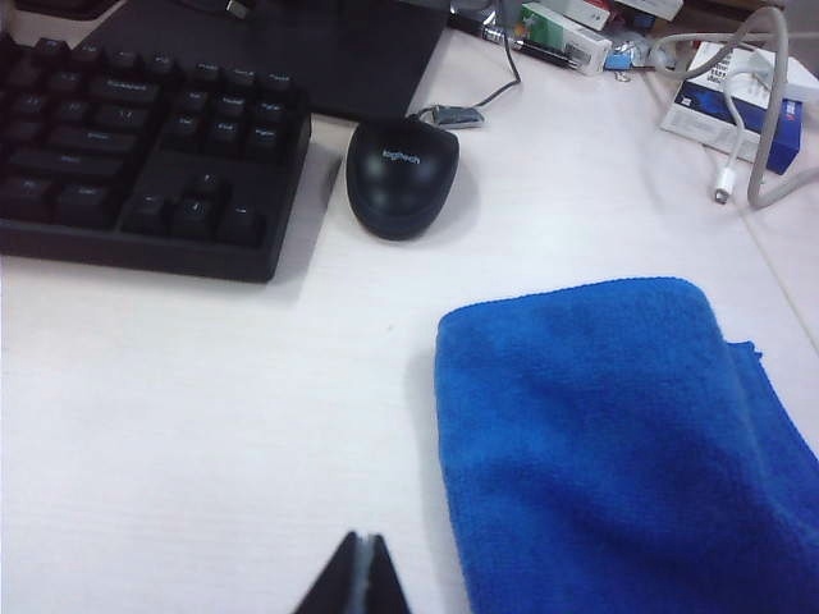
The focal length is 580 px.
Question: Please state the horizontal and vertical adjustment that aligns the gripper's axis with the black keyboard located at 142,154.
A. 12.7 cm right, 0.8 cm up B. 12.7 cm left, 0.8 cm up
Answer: B

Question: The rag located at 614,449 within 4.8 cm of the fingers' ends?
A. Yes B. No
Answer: B

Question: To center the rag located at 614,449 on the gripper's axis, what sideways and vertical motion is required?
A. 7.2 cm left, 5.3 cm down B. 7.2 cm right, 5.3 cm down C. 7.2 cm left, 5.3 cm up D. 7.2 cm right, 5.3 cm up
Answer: B

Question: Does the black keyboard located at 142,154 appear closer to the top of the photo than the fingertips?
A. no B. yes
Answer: B

